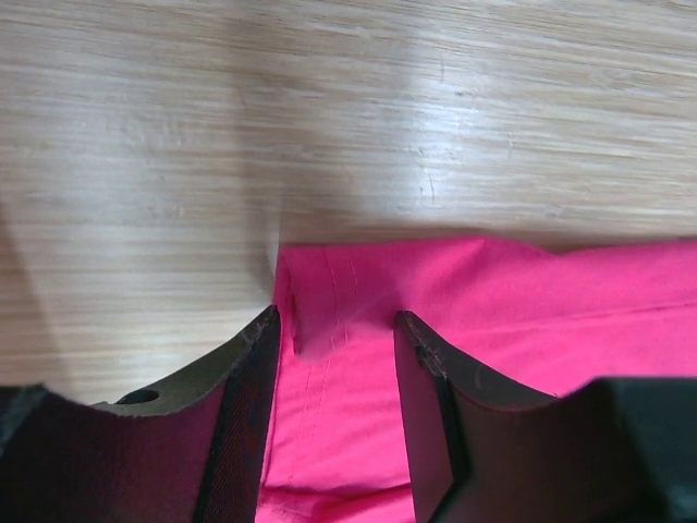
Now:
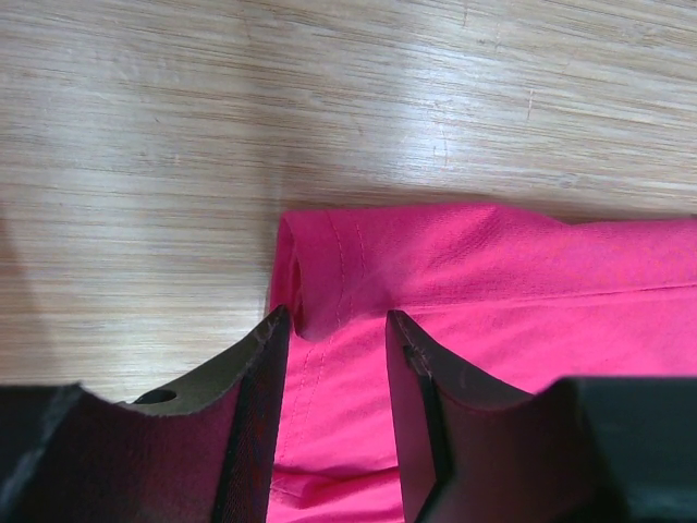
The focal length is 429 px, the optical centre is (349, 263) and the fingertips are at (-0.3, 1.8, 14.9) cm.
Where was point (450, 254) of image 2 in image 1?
[442, 285]
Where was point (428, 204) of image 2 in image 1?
[418, 239]
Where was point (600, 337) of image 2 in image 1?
[597, 355]
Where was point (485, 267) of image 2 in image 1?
[477, 296]
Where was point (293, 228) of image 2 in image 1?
[290, 265]
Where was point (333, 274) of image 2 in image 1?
[329, 305]
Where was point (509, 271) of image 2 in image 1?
[501, 299]
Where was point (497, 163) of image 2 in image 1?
[482, 200]
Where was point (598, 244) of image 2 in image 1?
[586, 270]
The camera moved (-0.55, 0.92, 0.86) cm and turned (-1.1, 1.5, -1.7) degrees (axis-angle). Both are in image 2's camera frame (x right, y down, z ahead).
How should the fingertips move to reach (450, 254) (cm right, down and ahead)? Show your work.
In image 1: (442, 285)
Lens distortion: small
With the camera's turn undone = (442, 285) rotated by (1.1, -1.5, 1.7) degrees = (430, 279)
Disparity in y = 279 - 254 = 25 px
Pixels from centre = 279 - 263 = 16 px
Depth = (focal length * move down - pixels from centre * move ahead) / disparity = (429 * 0.92 - 16 * 0.86) / 25 = (394.68 - 13.76) / 25 = 380.92 / 25 = 15.2 cm
Right of the camera = (x - centre x) * depth / focal length = (450 - 349) * 15.2 / 429 = 3.6 cm
Down from the camera = (y - centre y) * depth / focal length = (254 - 263) * 15.2 / 429 = -0.3 cm
Offset = (right, down, depth) - fingertips = (3.6, -0.3, 15.2) - (-0.3, 1.8, 14.9) = (3.9, -2.1, 0.3) cm
Would closing now pinch that exact spot? no
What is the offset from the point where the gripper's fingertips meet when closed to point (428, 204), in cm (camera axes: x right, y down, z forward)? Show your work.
In image 1: (418, 239)
Lens distortion: small
With the camera's turn undone = (418, 239) rotated by (1.1, -1.5, 1.7) degrees = (407, 233)
Disparity in y = 233 - 204 = 29 px
Pixels from centre = 233 - 263 = -30 px
Depth = (focal length * move down - pixels from centre * move ahead) / disparity = (429 * 0.92 - (-30) * 0.86) / 29 = (394.68 - (-25.8)) / 29 = 420.48 / 29 = 14.5 cm
Right of the camera = (x - centre x) * depth / focal length = (428 - 349) * 14.5 / 429 = 2.7 cm
Down from the camera = (y - centre y) * depth / focal length = (204 - 263) * 14.5 / 429 = -2.0 cm
Offset = (right, down, depth) - fingertips = (2.7, -2.0, 14.5) - (-0.3, 1.8, 14.9) = (3.0, -3.8, -0.4) cm
Would closing now pinch that exact spot? no
